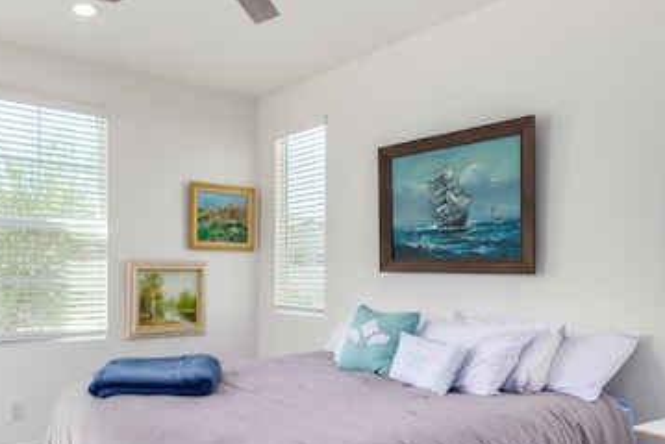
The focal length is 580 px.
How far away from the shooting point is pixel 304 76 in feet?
14.5

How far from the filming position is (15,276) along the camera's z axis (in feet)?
11.1

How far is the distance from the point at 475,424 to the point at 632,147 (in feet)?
5.13

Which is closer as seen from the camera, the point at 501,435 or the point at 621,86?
the point at 501,435

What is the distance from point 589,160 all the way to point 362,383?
1513 millimetres

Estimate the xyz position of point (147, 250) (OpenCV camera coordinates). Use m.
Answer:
(-1.35, 0.21, 4.04)

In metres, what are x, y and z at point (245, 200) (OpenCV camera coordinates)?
(-0.72, -0.17, 4.66)

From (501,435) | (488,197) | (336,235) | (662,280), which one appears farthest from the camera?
(336,235)

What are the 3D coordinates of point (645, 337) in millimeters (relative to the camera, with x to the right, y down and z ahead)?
(1352, 523, 2758)

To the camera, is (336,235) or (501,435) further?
(336,235)

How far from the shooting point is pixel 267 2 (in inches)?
95.8

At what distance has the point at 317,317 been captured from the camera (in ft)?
13.9

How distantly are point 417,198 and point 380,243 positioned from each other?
0.38 meters

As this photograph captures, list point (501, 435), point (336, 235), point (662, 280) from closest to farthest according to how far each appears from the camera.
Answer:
point (501, 435) < point (662, 280) < point (336, 235)

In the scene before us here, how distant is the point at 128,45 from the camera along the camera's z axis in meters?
3.62

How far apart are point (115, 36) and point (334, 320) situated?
236 centimetres

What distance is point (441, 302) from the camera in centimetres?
350

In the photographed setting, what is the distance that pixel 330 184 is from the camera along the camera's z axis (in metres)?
4.21

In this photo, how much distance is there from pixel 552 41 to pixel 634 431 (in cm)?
188

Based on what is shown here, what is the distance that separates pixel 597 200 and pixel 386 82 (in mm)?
1529

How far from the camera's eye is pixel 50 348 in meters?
3.50

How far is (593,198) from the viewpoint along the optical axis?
9.75 ft
